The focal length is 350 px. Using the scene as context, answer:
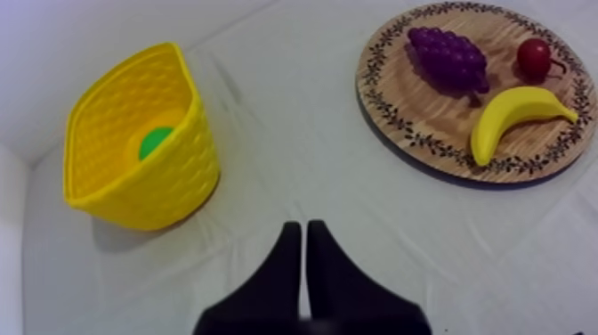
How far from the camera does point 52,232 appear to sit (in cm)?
46.8

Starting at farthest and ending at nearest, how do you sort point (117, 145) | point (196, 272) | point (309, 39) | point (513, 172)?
point (309, 39), point (117, 145), point (196, 272), point (513, 172)

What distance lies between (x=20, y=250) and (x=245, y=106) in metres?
0.500

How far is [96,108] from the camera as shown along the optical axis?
1.405ft

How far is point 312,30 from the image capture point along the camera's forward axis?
0.536 m

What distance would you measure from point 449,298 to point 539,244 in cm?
10.4

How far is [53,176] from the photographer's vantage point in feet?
1.809

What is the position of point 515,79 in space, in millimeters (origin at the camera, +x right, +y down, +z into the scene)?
(281, -117, 370)

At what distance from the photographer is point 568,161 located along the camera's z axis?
0.931 ft

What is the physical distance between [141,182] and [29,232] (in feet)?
1.343

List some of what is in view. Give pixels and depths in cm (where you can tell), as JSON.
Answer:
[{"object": "green pear", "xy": [155, 142]}, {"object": "yellow basket", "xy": [169, 192], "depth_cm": 34.3}]

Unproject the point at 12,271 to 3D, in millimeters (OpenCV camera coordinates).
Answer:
(-496, 175, 421)

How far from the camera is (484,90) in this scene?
0.360 metres

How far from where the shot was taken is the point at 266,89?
1.595 ft

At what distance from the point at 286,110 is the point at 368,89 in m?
0.113

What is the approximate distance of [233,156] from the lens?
1.427ft

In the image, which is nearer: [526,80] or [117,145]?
[526,80]

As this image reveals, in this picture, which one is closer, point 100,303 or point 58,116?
point 100,303
